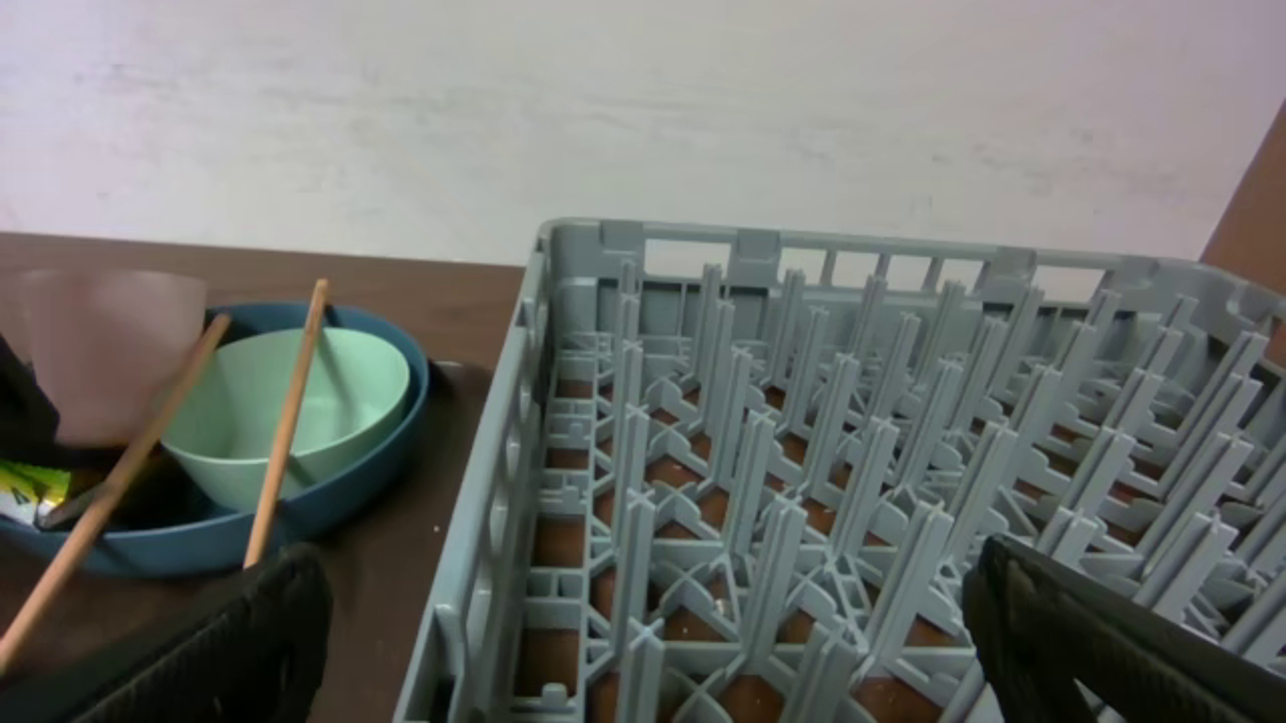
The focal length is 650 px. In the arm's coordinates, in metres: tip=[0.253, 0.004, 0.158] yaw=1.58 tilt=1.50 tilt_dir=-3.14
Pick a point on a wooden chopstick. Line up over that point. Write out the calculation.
Wooden chopstick: at (91, 523)
Where the gripper would land: below the image
Offset right in the image ≈ -0.198 m
Offset up in the image ≈ 0.114 m
Image right, in the arm's axes = (cos(yaw), sin(yaw)) = (cos(1.58), sin(1.58)) = (-0.009, 1.000)
Image up, in the arm's axes = (-sin(yaw), cos(yaw)) = (-1.000, -0.009)
Move = offset right · image right + offset up · image up = -0.198 · (-0.009, 1.000) + 0.114 · (-1.000, -0.009) = (-0.112, -0.199) m
Target = tip + move = (0.253, 0.004) + (-0.112, -0.199) = (0.141, -0.195) m
Length of the move = √((-0.112)² + (-0.199)²) = 0.228 m
Lined up before the move (within 0.02 m)? 0.228 ≥ 0.02, so no
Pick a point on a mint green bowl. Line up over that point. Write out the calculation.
Mint green bowl: at (216, 438)
Where the gripper would land: below the image
Offset right in the image ≈ -0.218 m
Offset up in the image ≈ 0.214 m
Image right, in the arm's axes = (cos(yaw), sin(yaw)) = (cos(1.58), sin(1.58)) = (-0.009, 1.000)
Image up, in the arm's axes = (-sin(yaw), cos(yaw)) = (-1.000, -0.009)
Move = offset right · image right + offset up · image up = -0.218 · (-0.009, 1.000) + 0.214 · (-1.000, -0.009) = (-0.212, -0.220) m
Target = tip + move = (0.253, 0.004) + (-0.212, -0.220) = (0.041, -0.216) m
Length of the move = √((-0.212)² + (-0.220)²) = 0.306 m
Lined up before the move (within 0.02 m)? 0.306 ≥ 0.02, so no
